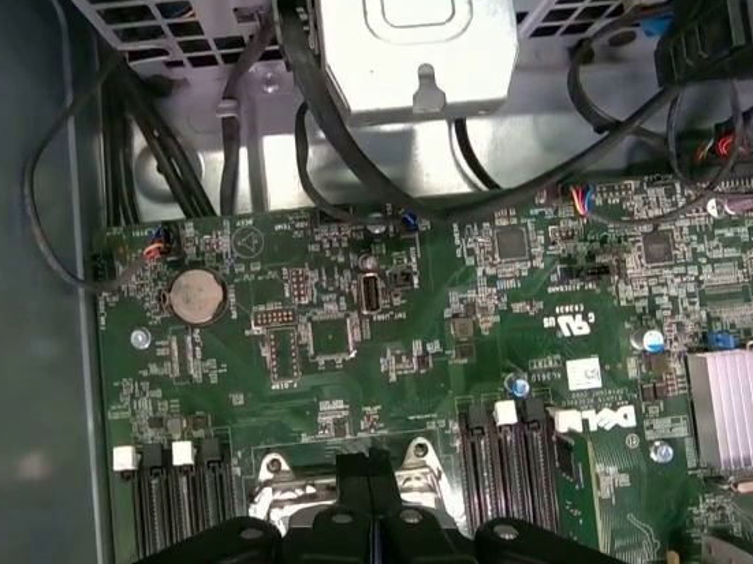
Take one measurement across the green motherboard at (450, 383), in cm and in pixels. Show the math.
Physical size ≈ 22.6 cm
Edges: (103, 383), (689, 383)
Size in pixels = 689 - 103 = 586 px
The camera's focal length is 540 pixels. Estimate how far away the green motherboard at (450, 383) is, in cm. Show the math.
Depth = focal length × physical size / size in pixels = 540 × 22.6 / 586 = 20.8 cm
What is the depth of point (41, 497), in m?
0.163
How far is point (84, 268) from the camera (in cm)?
20.2
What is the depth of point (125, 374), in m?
0.206
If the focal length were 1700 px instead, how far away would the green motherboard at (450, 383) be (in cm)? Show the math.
Depth = focal length × physical size / size in pixels = 1700 × 22.6 / 586 = 65.6 cm
